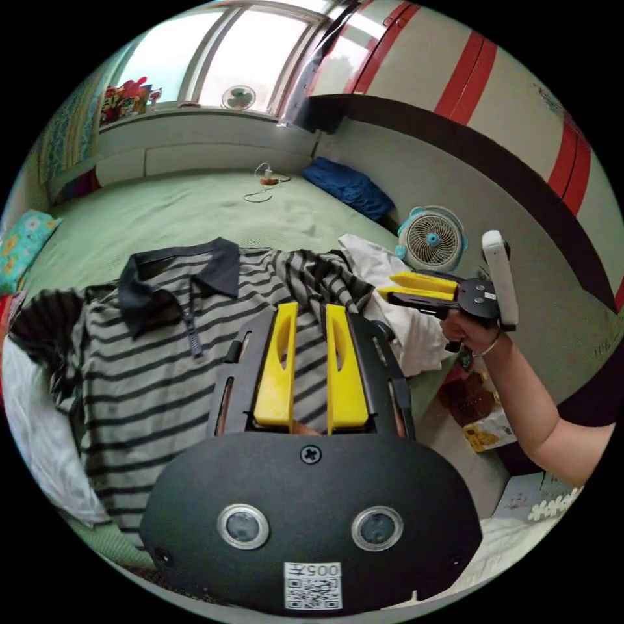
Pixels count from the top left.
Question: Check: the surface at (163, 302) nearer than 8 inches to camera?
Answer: No.

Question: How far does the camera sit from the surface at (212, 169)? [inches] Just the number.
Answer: 43.6

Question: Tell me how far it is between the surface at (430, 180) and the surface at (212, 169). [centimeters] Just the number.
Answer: 175.1

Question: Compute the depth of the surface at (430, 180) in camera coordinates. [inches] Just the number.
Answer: 36.6

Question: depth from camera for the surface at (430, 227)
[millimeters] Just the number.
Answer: 770

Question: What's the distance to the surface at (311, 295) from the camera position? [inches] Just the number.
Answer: 17.0

